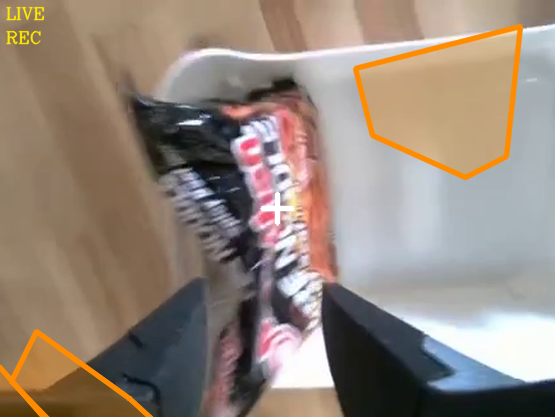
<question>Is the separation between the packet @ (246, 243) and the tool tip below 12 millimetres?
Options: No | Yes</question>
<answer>No</answer>
